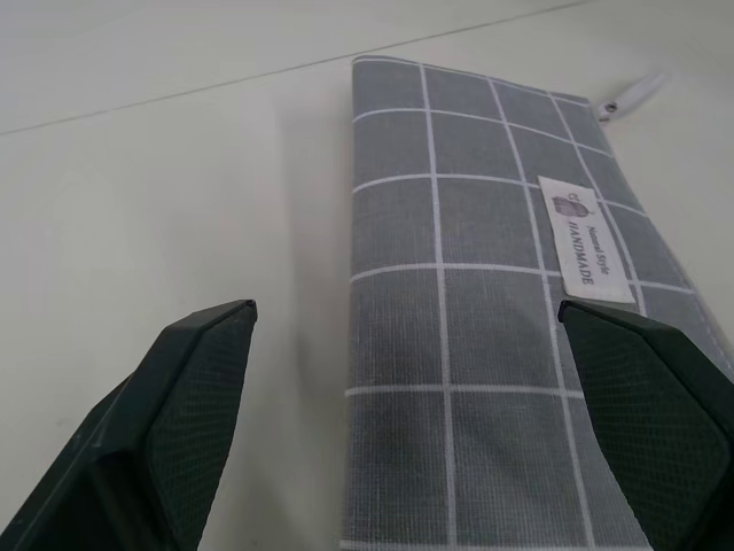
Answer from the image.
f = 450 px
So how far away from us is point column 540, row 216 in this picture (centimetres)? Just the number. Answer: 16.1
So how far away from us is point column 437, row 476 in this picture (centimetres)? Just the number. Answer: 11.0
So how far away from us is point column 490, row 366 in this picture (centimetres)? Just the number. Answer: 12.5
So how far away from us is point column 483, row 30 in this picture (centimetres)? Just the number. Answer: 30.1
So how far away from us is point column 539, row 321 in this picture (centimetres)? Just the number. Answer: 13.5
